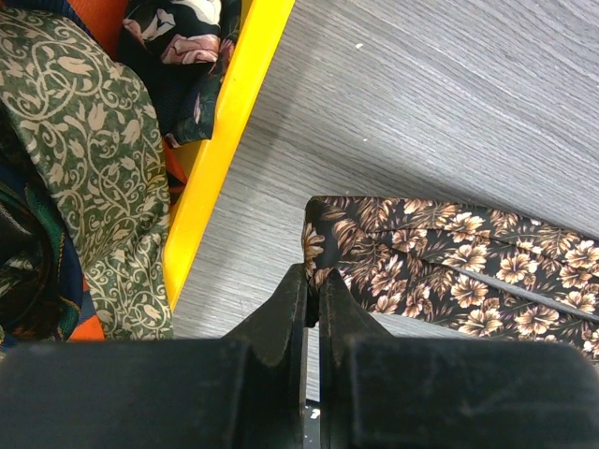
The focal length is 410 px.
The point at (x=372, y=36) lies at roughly 7 inches from the camera.
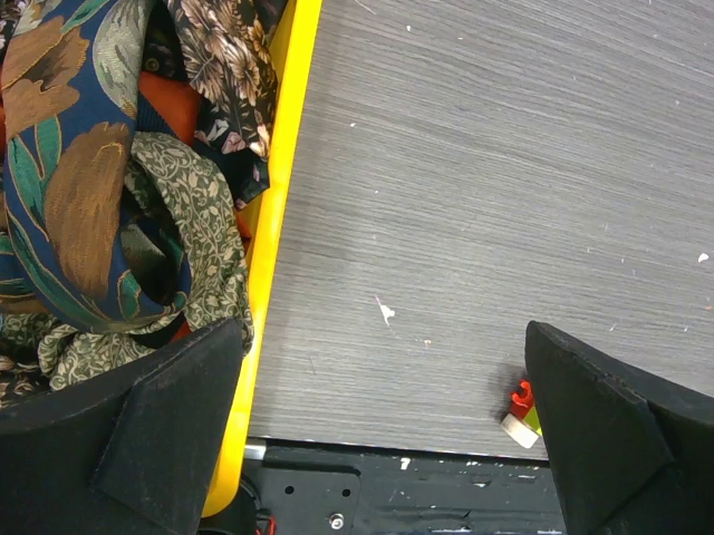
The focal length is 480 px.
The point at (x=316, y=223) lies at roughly 12 inches from the camera.
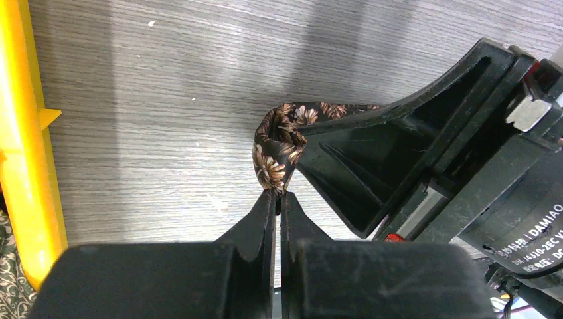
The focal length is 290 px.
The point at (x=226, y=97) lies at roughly 7 inches from the camera.
